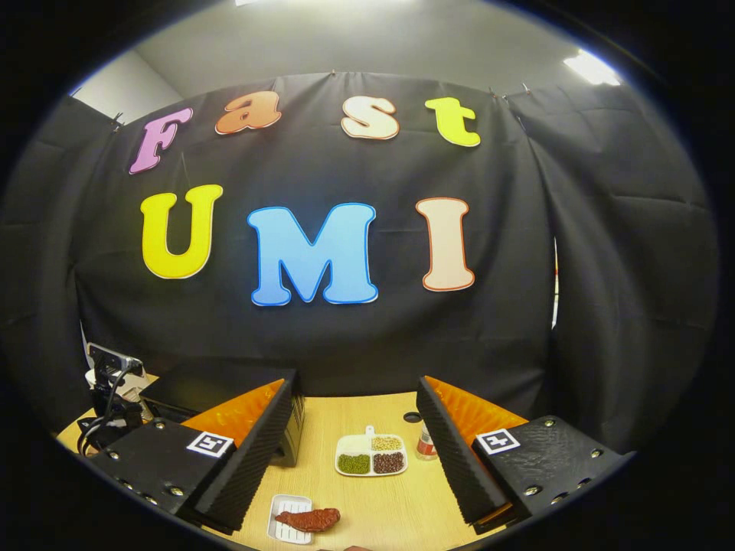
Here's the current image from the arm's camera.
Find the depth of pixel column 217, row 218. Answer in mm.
581
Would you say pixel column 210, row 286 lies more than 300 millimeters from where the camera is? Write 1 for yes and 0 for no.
1
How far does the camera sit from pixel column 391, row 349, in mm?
669
